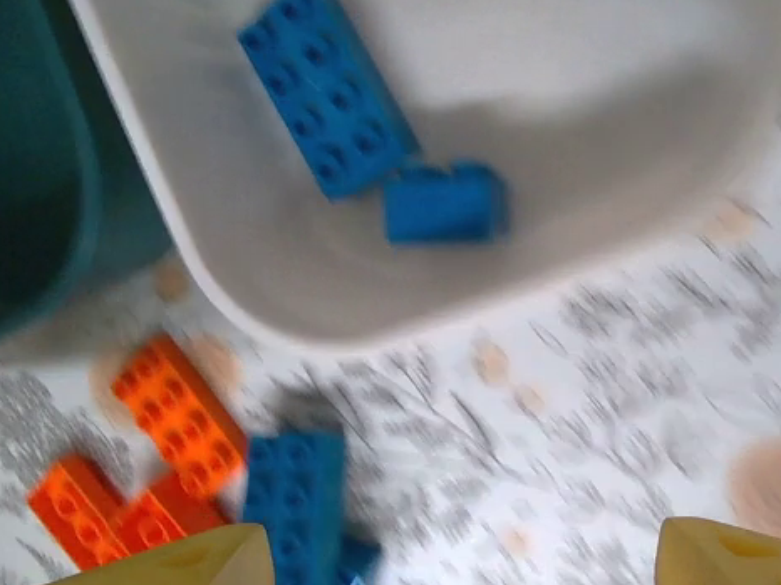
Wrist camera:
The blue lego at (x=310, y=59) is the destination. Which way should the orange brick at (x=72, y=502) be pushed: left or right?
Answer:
Right.
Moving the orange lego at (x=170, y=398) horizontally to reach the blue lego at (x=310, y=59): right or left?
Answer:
Right.
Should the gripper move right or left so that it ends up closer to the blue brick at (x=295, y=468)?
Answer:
Left.
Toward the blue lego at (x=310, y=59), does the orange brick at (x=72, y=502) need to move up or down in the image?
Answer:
Up.
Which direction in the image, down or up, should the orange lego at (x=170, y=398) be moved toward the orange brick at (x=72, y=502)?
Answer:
Down.
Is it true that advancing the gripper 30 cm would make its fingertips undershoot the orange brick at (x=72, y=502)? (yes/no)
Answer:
No.
